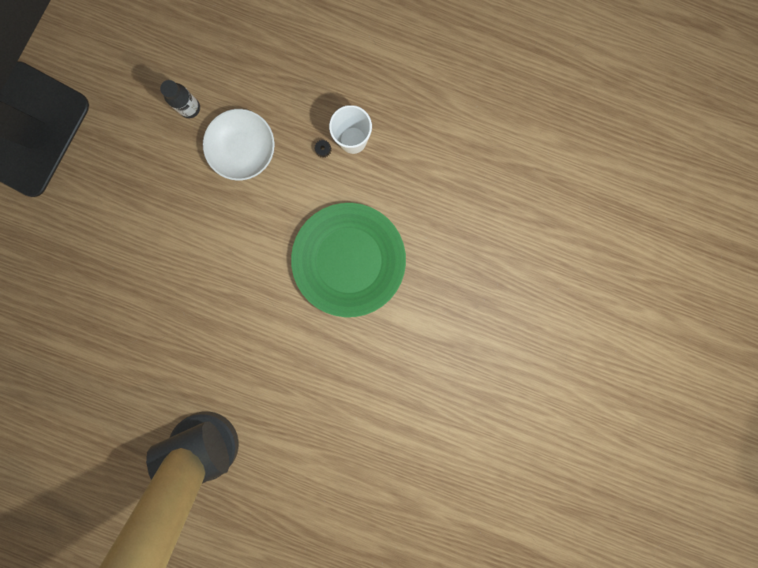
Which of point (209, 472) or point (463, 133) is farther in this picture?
point (463, 133)

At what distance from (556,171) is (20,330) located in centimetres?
106.0

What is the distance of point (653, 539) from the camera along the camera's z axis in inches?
43.40

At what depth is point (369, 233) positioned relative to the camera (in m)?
1.101

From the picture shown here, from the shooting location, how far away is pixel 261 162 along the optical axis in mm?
1096

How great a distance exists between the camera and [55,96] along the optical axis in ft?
3.603

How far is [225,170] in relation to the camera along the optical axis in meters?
1.092

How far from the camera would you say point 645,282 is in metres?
1.104

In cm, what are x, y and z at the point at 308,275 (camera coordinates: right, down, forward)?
(-13.3, -1.6, 109.4)

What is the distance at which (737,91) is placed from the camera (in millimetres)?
1106

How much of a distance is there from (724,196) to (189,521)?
3.891ft

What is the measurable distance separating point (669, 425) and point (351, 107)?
835 millimetres

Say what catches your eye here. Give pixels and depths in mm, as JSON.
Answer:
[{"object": "bottle", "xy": [180, 99], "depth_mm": 1023}, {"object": "plate", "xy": [348, 259], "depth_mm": 1102}]

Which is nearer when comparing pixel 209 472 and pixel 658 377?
pixel 209 472

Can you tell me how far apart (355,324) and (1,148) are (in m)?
0.744

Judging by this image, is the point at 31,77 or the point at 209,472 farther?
the point at 31,77

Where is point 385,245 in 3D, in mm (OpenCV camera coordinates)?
(13, -72, 1097)

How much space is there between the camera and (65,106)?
3.602 ft
